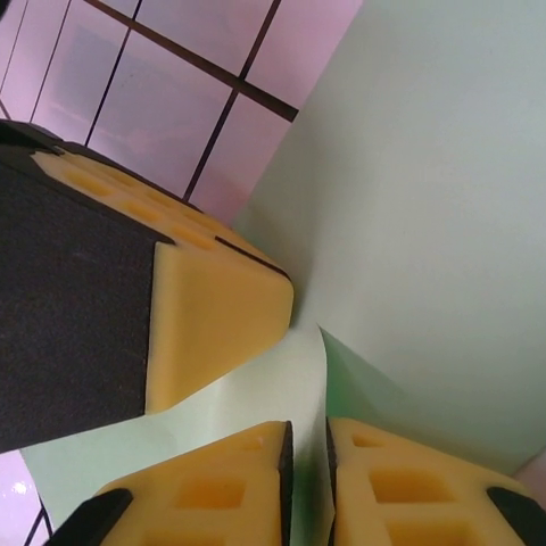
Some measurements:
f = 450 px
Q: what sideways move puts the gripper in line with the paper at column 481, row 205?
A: right by 3.3 cm
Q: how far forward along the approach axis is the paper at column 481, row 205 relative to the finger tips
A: 1.5 cm
